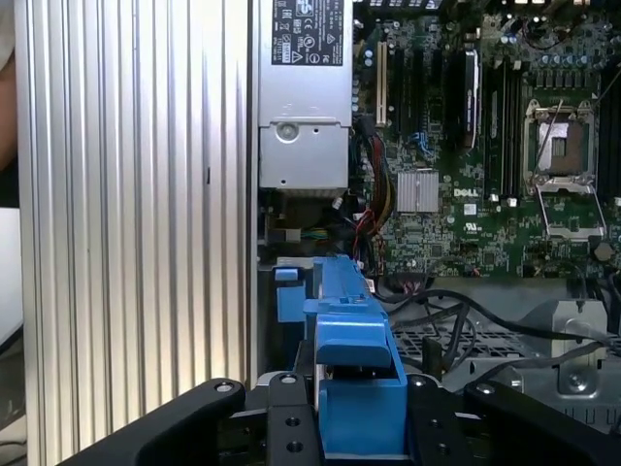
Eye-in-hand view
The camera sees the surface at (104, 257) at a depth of 43.8 cm.
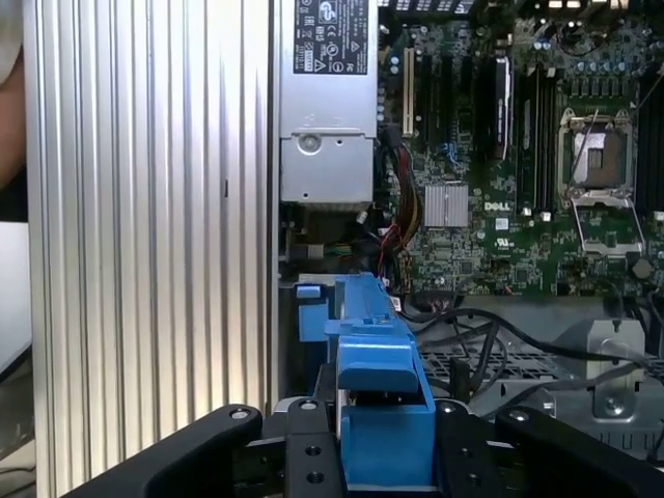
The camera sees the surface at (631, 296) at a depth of 42.6 cm.
